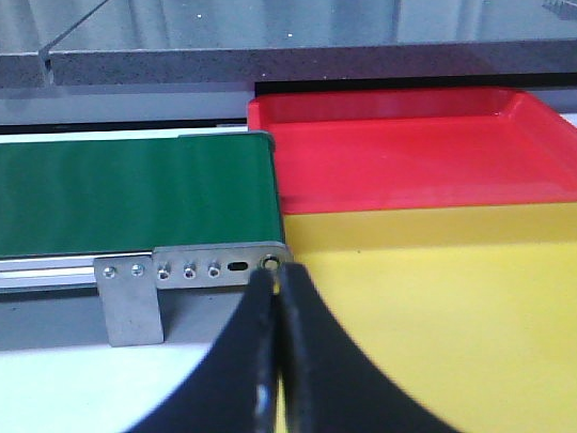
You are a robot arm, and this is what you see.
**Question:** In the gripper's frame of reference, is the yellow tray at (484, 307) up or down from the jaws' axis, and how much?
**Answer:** down 14.1 centimeters

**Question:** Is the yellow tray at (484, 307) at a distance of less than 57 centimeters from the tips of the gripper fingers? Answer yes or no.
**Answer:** yes

